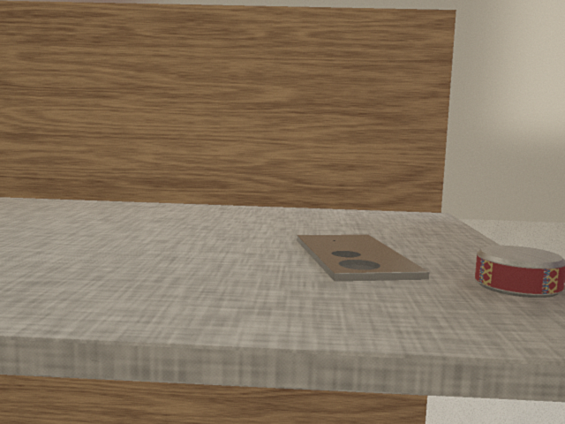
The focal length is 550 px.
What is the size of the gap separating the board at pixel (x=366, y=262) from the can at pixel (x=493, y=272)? about 1.8 inches
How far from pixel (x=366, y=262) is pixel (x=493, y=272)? about 5.5 inches
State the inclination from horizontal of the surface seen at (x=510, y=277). about 90 degrees
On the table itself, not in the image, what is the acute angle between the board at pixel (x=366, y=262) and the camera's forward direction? about 10 degrees
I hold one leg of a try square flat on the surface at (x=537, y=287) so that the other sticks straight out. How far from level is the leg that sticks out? about 0 degrees
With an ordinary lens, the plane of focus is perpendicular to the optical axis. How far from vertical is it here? about 9 degrees
